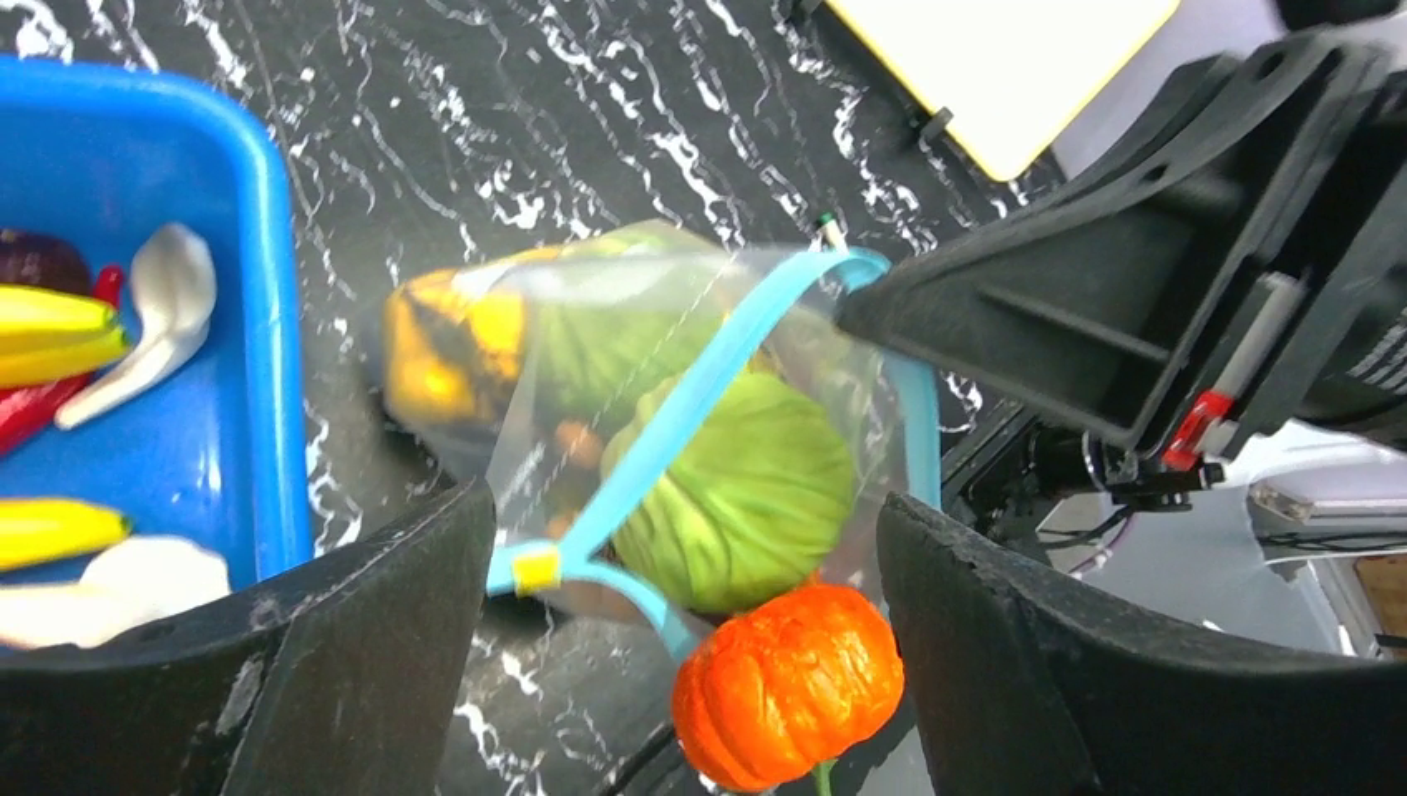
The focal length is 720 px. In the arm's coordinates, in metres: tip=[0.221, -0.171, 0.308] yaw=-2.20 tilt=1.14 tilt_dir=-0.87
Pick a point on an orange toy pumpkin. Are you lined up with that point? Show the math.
Orange toy pumpkin: pixel (788, 687)
Spot straight below the gripper: (448, 531)
Error right in the picture ≈ 0.061 m
Error up in the picture ≈ -0.050 m
Picture right, in the arm's axes = (cos(yaw), sin(yaw)) = (cos(-2.20), sin(-2.20)) = (-0.589, -0.808)
Picture up, in the arm's axes = (-sin(yaw), cos(yaw)) = (0.808, -0.589)
Move = error right · picture right + error up · picture up = 0.061 · (-0.589, -0.808) + (-0.050) · (0.808, -0.589) = (-0.076, -0.020) m
New position = tip + move = (0.221, -0.171) + (-0.076, -0.020) = (0.145, -0.191) m
Length of the move = √((-0.076)² + (-0.020)²) = 0.079 m
Lined up (within 0.02 m)? 0.079 ≥ 0.02, so no
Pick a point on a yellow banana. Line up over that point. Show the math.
Yellow banana: pixel (55, 529)
Spot straight below the gripper: (448, 531)
Error right in the picture ≈ -0.169 m
Error up in the picture ≈ -0.003 m
Picture right, in the arm's axes = (cos(yaw), sin(yaw)) = (cos(-2.20), sin(-2.20)) = (-0.589, -0.808)
Picture up, in the arm's axes = (-sin(yaw), cos(yaw)) = (0.808, -0.589)
Move = error right · picture right + error up · picture up = -0.169 · (-0.589, -0.808) + (-0.003) · (0.808, -0.589) = (0.097, 0.138) m
New position = tip + move = (0.221, -0.171) + (0.097, 0.138) = (0.318, -0.033) m
Length of the move = √(0.097² + 0.138²) = 0.169 m
Lined up to begin with (within 0.02 m)? 0.169 ≥ 0.02, so no
